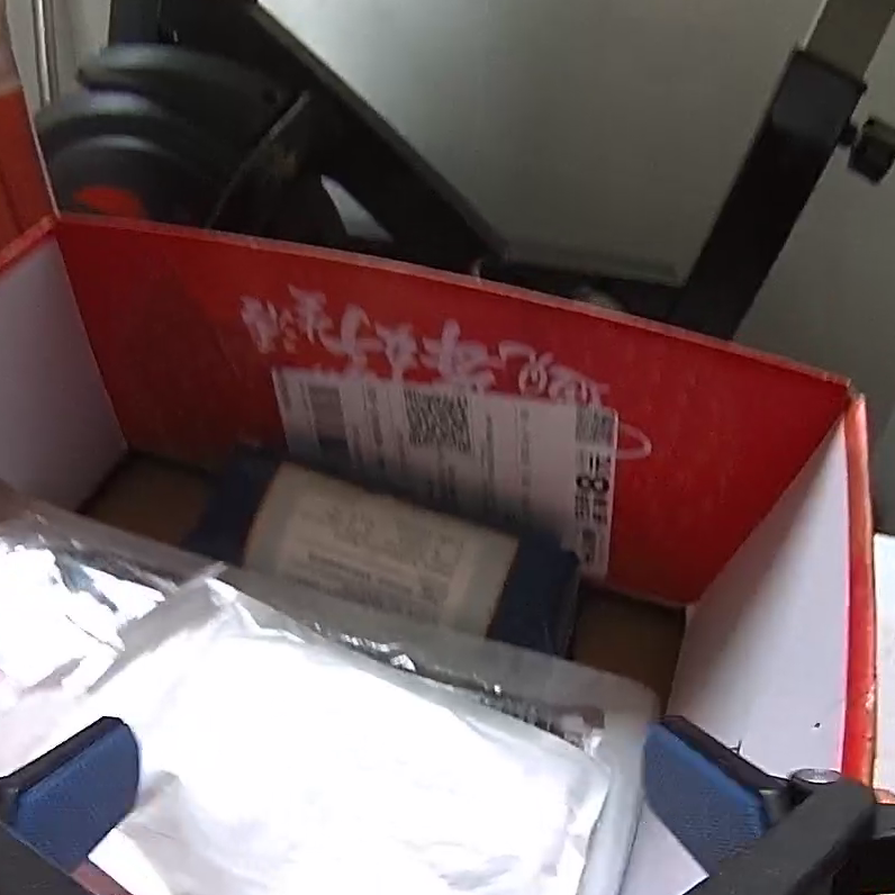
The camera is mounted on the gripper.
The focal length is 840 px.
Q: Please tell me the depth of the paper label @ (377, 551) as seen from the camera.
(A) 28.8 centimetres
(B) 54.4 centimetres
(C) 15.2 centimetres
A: (A) 28.8 centimetres
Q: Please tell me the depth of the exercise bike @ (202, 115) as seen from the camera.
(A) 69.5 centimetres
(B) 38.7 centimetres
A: (A) 69.5 centimetres
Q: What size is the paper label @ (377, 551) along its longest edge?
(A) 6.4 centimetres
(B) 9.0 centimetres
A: (B) 9.0 centimetres
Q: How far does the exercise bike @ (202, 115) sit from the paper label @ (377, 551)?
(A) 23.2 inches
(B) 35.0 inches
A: (A) 23.2 inches
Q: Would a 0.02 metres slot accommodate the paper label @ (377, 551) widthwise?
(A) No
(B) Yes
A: (A) No
